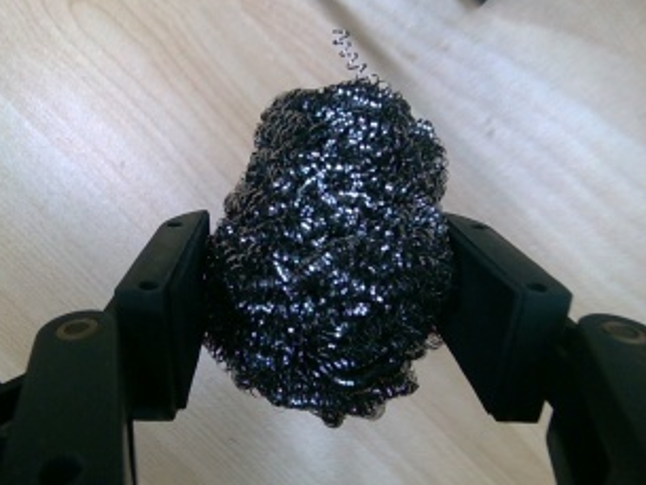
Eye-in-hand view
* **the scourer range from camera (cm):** 7.7
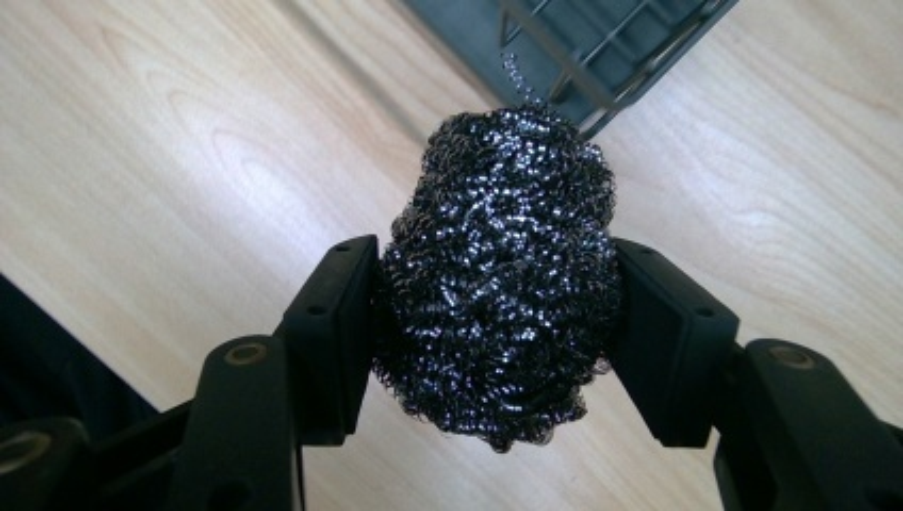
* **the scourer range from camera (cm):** 7.8
